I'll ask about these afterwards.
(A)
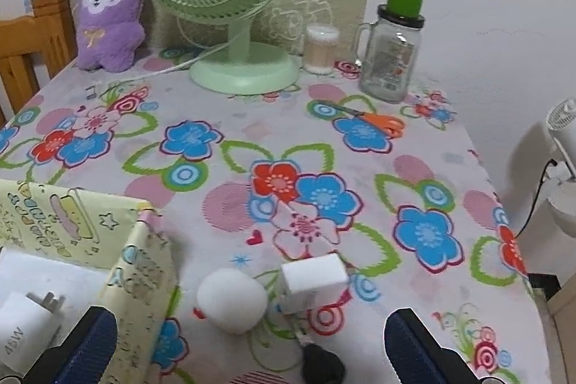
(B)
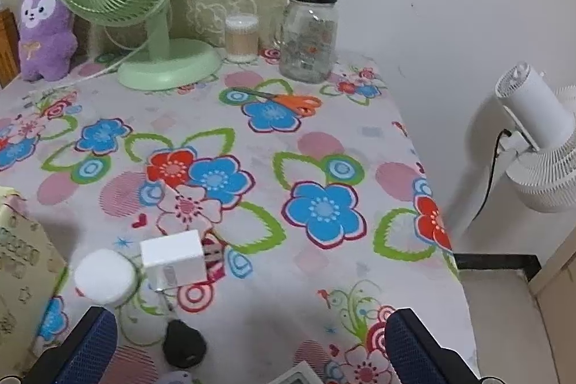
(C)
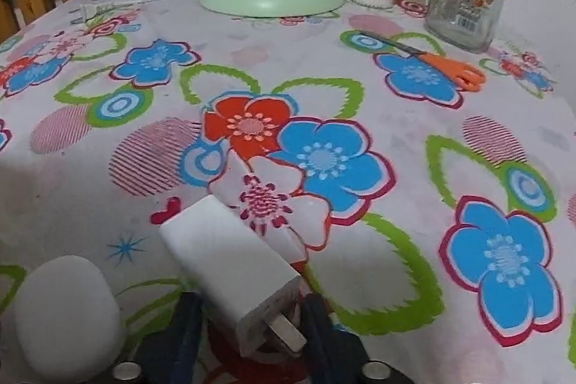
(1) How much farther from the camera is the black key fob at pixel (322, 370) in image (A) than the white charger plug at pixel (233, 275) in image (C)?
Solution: 126 mm
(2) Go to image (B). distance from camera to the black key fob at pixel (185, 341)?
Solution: 239 mm
